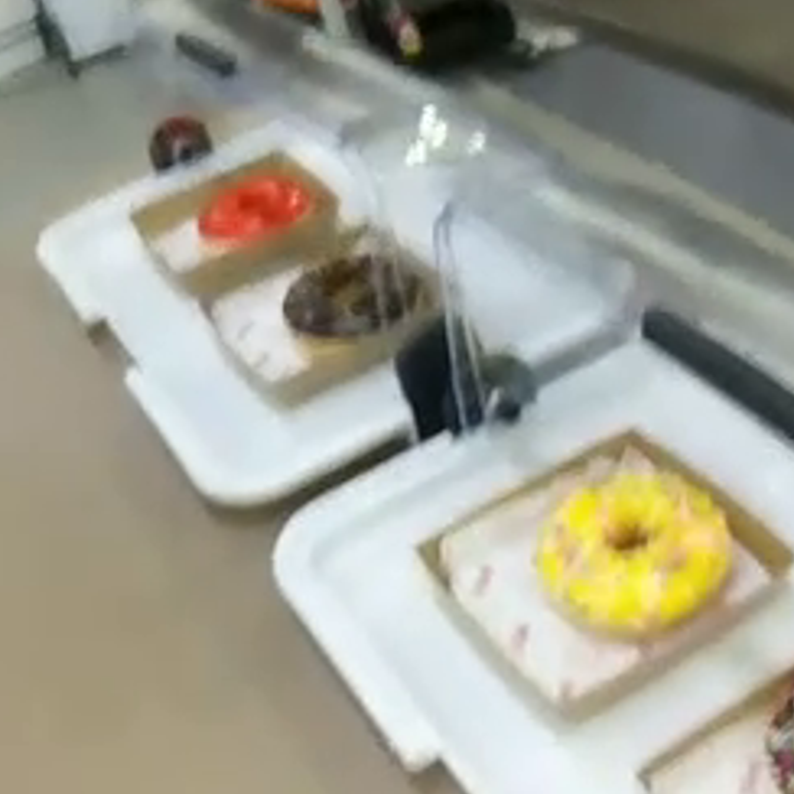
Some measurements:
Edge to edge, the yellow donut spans 9.2 centimetres.
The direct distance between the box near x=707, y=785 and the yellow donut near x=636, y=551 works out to 13.4 centimetres.
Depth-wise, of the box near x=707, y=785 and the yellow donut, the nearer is the box.
